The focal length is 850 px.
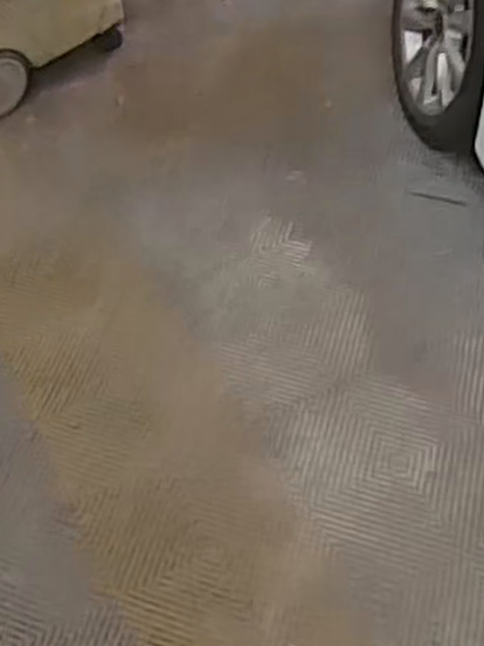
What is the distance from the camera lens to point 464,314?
1.971m

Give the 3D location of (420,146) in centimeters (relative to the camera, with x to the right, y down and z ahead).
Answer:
(45.2, -45.3, 222.4)

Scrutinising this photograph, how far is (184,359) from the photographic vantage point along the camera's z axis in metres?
1.850

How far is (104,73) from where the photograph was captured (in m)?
2.254

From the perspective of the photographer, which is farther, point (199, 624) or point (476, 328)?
point (476, 328)

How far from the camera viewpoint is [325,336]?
1.915m

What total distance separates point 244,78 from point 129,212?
0.534m

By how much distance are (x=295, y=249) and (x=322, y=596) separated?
818 millimetres

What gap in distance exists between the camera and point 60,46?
85.05 inches

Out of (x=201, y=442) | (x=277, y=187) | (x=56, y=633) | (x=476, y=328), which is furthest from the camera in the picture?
(x=277, y=187)

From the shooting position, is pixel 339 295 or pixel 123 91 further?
pixel 123 91

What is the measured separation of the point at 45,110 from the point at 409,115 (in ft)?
3.128

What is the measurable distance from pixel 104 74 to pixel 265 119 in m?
0.455

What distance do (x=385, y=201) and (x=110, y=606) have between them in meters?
1.168

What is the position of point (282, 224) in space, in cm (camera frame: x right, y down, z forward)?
(9.6, -24.3, 209.1)

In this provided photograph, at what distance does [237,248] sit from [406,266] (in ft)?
1.284

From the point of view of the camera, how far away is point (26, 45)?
81.64 inches

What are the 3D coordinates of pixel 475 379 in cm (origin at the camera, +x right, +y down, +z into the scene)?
(48.9, 11.8, 187.2)

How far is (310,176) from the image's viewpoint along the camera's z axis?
2164 millimetres

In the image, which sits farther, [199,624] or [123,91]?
[123,91]

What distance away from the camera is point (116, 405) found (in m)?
1.770

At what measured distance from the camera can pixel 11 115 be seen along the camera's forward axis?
7.113 feet

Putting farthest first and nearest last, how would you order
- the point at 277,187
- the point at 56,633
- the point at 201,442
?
the point at 277,187 > the point at 201,442 > the point at 56,633
